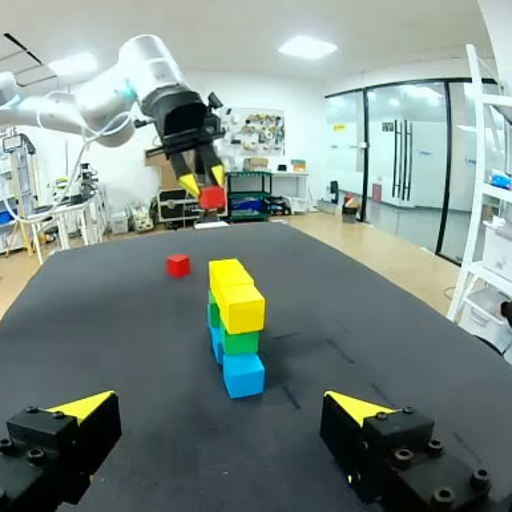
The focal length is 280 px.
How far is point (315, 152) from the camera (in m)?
4.413
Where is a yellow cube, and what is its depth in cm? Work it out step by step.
Position in the image: (241, 303)
Edge pixels: (237, 285), (244, 331)
Span in the image = sqrt((244 - 237)^2 + (331 - 285)^2) = 47 px
True span: about 3.8 cm
Distance from the camera = focal length * true span / span in the image = 280 * 3.8 / 47 = 22.6 cm
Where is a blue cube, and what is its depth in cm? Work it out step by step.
Position in the image: (244, 373)
Edge pixels: (223, 377), (263, 374)
Span in the image = sqrt((263 - 223)^2 + (377 - 374)^2) = 40 px
True span: about 3.4 cm
Distance from the camera = focal length * true span / span in the image = 280 * 3.4 / 40 = 23.8 cm
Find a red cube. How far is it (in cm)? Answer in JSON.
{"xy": [176, 263], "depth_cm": 47.3}
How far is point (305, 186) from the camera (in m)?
4.610
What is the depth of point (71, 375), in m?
0.260
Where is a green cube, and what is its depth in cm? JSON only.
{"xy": [236, 343], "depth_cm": 24.3}
